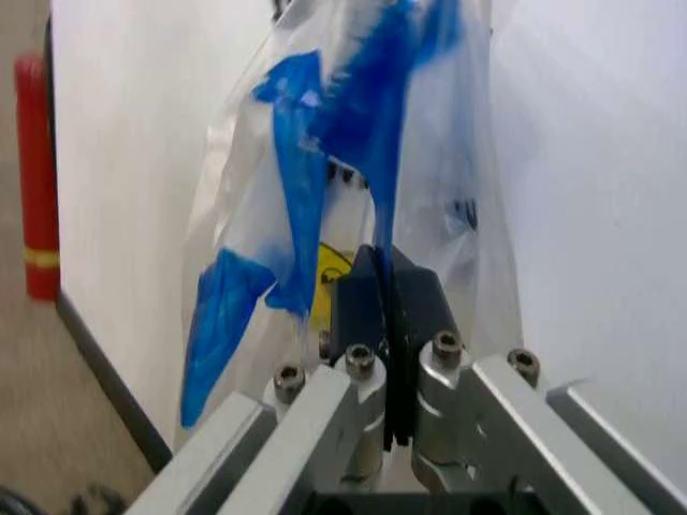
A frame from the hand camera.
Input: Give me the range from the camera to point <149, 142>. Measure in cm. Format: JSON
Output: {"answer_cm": 48.0}
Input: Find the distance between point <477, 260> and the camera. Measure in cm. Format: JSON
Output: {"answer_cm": 22.5}
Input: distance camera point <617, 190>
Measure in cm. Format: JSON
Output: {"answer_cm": 18.2}
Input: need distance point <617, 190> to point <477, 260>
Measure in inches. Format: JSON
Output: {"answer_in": 3.0}
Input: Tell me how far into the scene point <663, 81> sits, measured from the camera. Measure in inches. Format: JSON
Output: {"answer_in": 6.6}
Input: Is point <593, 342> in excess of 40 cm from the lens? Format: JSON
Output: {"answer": false}
